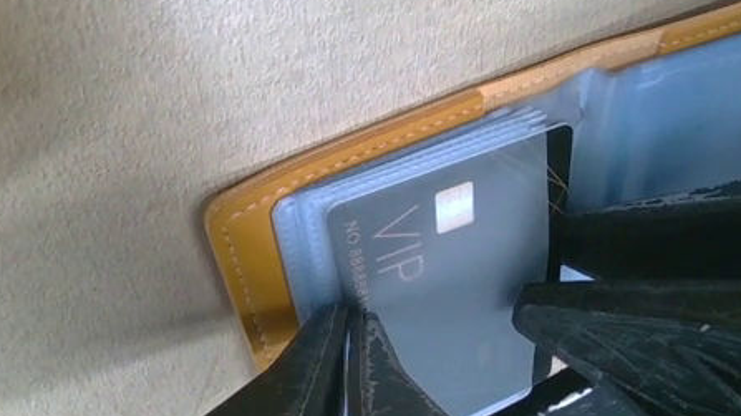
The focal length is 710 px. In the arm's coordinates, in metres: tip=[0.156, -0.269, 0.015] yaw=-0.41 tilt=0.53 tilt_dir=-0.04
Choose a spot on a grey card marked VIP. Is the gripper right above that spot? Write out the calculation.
Grey card marked VIP: pixel (450, 275)
Where the gripper would land: (326, 293)
Error right in the image ≈ 0.025 m
Error up in the image ≈ 0.003 m
Image right, in the arm's axes = (cos(yaw), sin(yaw)) = (cos(-0.41), sin(-0.41)) = (0.917, -0.399)
Image up, in the arm's axes = (-sin(yaw), cos(yaw)) = (0.399, 0.917)
Move = error right · image right + error up · image up = 0.025 · (0.917, -0.399) + 0.003 · (0.399, 0.917) = (0.024, -0.007) m
Target = tip + move = (0.156, -0.269) + (0.024, -0.007) = (0.180, -0.276) m
Length of the move = √(0.024² + (-0.007)²) = 0.025 m
Lined up (within 0.02 m)? 0.025 ≥ 0.02, so no
